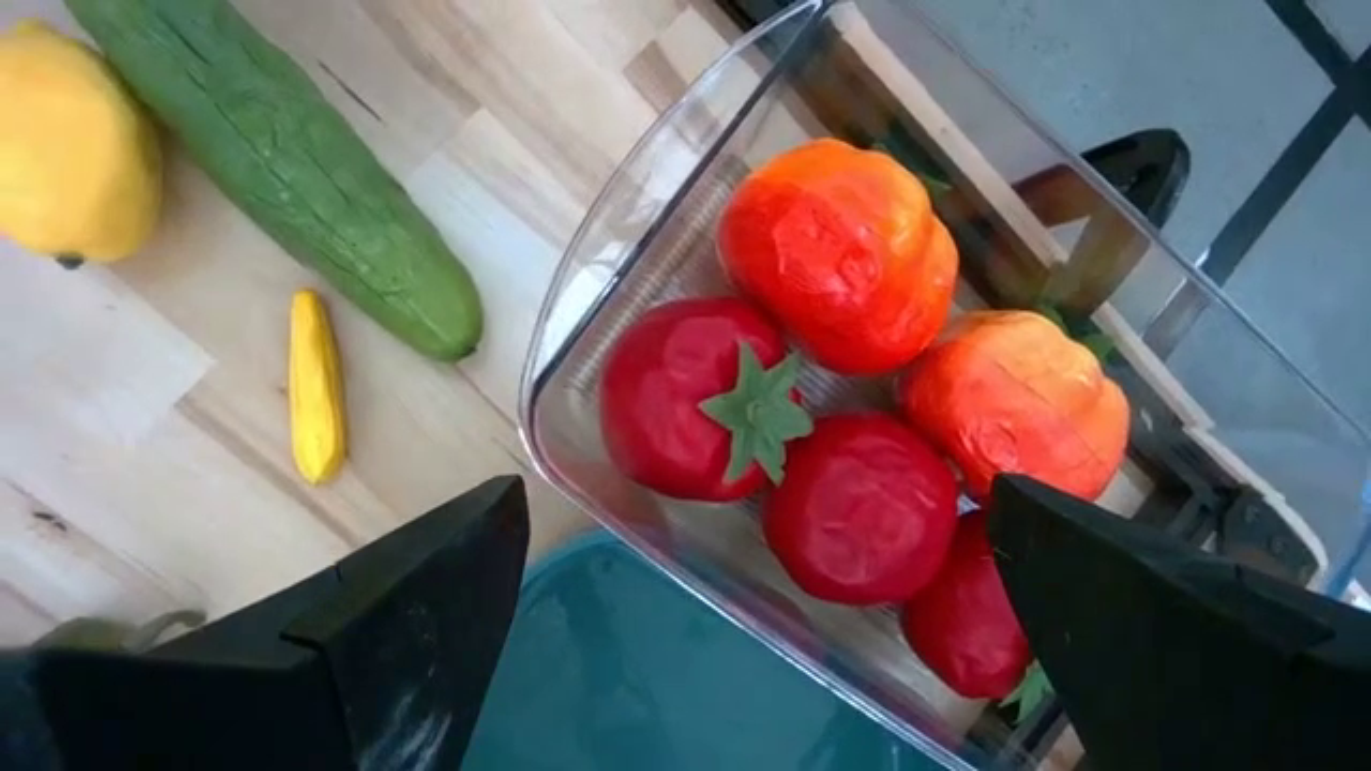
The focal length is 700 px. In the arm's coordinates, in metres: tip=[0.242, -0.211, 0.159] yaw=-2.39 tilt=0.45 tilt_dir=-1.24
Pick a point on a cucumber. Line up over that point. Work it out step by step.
Cucumber: pixel (221, 84)
Spot straight below the gripper: (661, 468)
Gap right in the image ≈ -0.133 m
Gap up in the image ≈ 0.114 m
Image right, in the arm's axes = (cos(yaw), sin(yaw)) = (cos(-2.39), sin(-2.39)) = (-0.731, -0.683)
Image up, in the arm's axes = (-sin(yaw), cos(yaw)) = (0.683, -0.731)
Move = gap right * image right + gap up * image up = -0.133 * (-0.731, -0.683) + 0.114 * (0.683, -0.731) = (0.175, 0.008) m
Goal = tip + move = (0.242, -0.211) + (0.175, 0.008) = (0.417, -0.203) m
Length of the move = sqrt(0.175^2 + 0.008^2) = 0.175 m
Lined up already (within 0.02 m)? 0.175 >= 0.02, so no
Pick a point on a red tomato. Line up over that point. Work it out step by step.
Red tomato: pixel (860, 512)
Spot straight below the gripper: (661, 468)
Gap right in the image ≈ 0.065 m
Gap up in the image ≈ -0.015 m
Image right, in the arm's axes = (cos(yaw), sin(yaw)) = (cos(-2.39), sin(-2.39)) = (-0.731, -0.683)
Image up, in the arm's axes = (-sin(yaw), cos(yaw)) = (0.683, -0.731)
Move = gap right * image right + gap up * image up = 0.065 * (-0.731, -0.683) + (-0.015) * (0.683, -0.731) = (-0.058, -0.033) m
Goal = tip + move = (0.242, -0.211) + (-0.058, -0.033) = (0.184, -0.244) m
Length of the move = sqrt((-0.058)^2 + (-0.033)^2) = 0.067 m
Lined up already (within 0.02 m)? 0.067 >= 0.02, so no
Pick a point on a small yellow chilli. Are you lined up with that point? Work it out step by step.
Small yellow chilli: pixel (315, 382)
Spot straight below the gripper: (661, 468)
Gap right in the image ≈ -0.112 m
Gap up in the image ≈ 0.027 m
Image right, in the arm's axes = (cos(yaw), sin(yaw)) = (cos(-2.39), sin(-2.39)) = (-0.731, -0.683)
Image up, in the arm's axes = (-sin(yaw), cos(yaw)) = (0.683, -0.731)
Move = gap right * image right + gap up * image up = -0.112 * (-0.731, -0.683) + 0.027 * (0.683, -0.731) = (0.100, 0.057) m
Goal = tip + move = (0.242, -0.211) + (0.100, 0.057) = (0.342, -0.154) m
Length of the move = sqrt(0.100^2 + 0.057^2) = 0.115 m
Lined up (within 0.02 m)? 0.115 >= 0.02, so no
